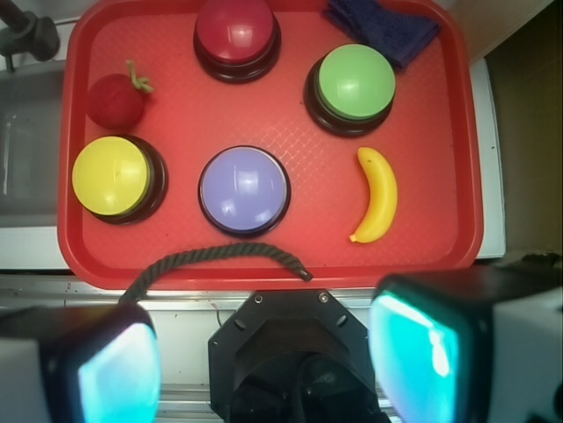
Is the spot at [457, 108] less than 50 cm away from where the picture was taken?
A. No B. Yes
B
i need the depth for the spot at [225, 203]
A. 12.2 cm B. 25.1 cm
B
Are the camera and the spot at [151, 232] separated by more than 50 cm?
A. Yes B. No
B
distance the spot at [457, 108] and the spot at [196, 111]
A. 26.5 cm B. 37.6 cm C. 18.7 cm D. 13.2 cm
A
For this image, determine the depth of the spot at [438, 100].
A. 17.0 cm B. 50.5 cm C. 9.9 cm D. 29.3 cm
D
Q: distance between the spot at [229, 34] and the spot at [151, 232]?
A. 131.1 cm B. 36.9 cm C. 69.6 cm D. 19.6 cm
D
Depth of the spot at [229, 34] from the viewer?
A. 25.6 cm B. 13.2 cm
A
